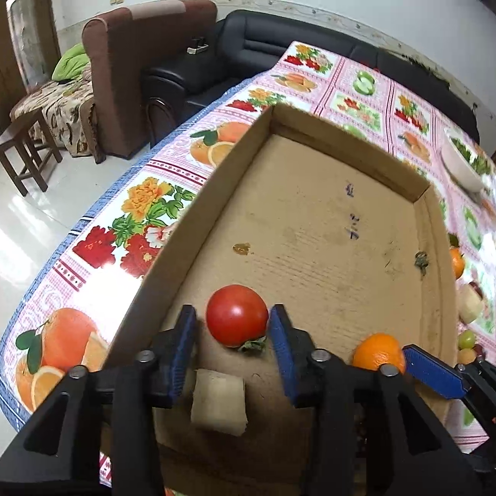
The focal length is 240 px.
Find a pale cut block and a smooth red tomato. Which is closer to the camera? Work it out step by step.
Pale cut block: at (219, 407), depth ≈ 8.8 cm
Smooth red tomato: at (236, 312), depth ≈ 11.2 cm
Depths: 8.8 < 11.2
Answer: pale cut block
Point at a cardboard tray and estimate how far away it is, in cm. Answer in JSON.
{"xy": [330, 253], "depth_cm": 16.5}
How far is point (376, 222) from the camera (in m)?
0.188
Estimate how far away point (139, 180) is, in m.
0.186
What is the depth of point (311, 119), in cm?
20.6
